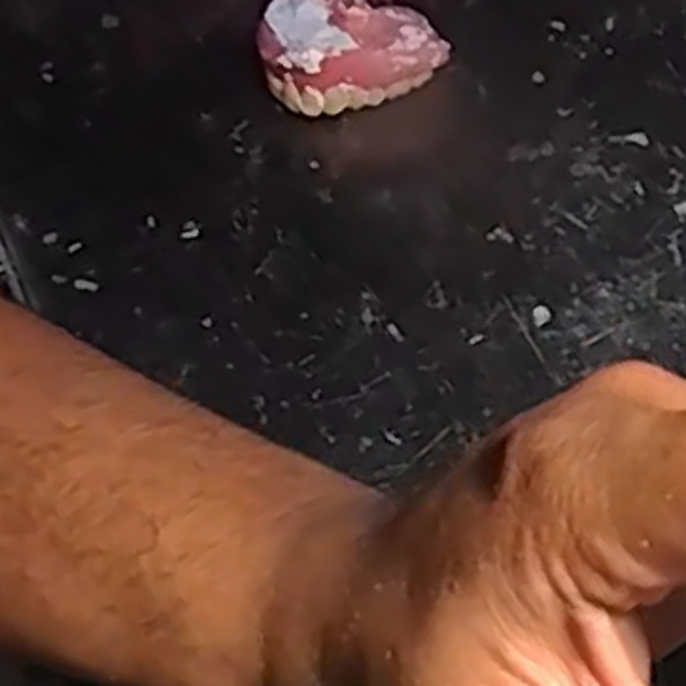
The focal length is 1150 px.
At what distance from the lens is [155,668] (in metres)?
0.225

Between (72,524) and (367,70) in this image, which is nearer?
(72,524)

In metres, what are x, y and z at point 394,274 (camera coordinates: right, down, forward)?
(0.015, -0.020, 0.345)

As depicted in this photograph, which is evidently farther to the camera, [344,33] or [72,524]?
[344,33]

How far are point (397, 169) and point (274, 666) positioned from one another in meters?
0.211

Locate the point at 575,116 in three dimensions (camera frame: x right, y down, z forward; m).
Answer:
(0.076, -0.075, 0.372)

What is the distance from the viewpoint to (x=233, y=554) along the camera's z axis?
0.715ft

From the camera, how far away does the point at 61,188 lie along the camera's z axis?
0.384 metres

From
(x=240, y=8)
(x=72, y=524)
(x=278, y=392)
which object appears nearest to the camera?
(x=72, y=524)

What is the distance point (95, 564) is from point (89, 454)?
2.4 cm

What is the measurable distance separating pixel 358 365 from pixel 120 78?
16.5 cm

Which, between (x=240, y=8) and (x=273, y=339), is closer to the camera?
(x=273, y=339)

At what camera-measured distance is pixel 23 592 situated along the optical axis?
9.51 inches

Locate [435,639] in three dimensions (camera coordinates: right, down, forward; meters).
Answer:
(0.013, 0.041, 0.164)

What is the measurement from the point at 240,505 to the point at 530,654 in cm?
8.1

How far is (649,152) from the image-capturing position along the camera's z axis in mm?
360

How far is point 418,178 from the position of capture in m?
0.372

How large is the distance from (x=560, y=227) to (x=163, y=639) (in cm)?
18.5

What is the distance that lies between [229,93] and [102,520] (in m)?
0.210

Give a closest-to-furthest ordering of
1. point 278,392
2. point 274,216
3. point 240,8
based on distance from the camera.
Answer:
point 278,392, point 274,216, point 240,8

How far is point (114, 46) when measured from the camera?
1.413ft

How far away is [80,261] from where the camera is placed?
37.0 cm

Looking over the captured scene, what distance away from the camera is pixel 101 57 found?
1.406 feet
